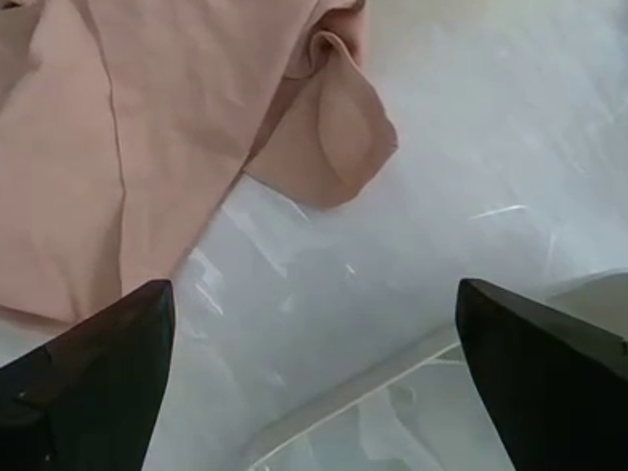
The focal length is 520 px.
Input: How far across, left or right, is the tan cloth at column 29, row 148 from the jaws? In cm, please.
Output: left by 12.5 cm
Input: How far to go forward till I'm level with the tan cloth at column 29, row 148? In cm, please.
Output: 14.3 cm
